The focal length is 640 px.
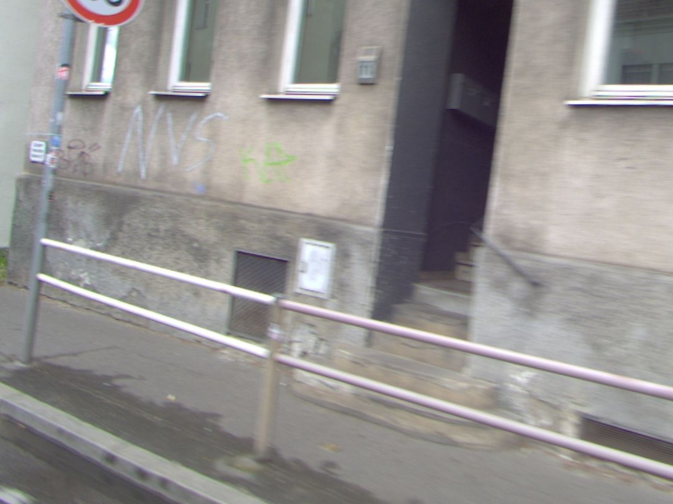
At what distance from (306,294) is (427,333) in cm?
108

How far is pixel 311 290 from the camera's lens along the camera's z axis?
554cm

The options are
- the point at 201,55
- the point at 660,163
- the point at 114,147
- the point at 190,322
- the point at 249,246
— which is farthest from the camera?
the point at 201,55

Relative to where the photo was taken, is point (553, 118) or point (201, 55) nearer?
point (553, 118)

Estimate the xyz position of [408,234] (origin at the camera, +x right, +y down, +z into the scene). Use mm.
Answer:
(611, -145, 5417)

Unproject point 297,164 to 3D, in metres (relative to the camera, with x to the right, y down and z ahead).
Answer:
(-0.32, -0.74, 5.75)

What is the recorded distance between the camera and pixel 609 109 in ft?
12.9

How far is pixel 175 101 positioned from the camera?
6.87 metres

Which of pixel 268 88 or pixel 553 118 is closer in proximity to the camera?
pixel 553 118

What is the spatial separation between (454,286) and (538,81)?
2.42 m

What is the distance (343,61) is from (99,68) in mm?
4418

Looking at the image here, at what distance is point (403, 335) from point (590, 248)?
1.74 meters

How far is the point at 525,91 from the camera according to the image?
170 inches

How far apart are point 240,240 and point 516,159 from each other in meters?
2.77

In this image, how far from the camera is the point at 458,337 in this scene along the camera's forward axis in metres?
4.98

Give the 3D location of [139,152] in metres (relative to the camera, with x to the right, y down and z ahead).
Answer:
(-2.02, -1.01, 7.19)

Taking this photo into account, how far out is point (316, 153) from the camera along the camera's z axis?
564 cm

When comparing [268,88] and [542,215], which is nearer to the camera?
[542,215]

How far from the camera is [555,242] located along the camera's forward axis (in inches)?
164

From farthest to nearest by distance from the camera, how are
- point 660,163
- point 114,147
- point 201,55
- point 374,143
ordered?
point 201,55
point 114,147
point 374,143
point 660,163

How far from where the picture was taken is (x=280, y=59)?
20.1 feet

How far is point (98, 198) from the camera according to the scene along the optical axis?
24.5 feet

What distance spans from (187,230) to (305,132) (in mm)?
1618
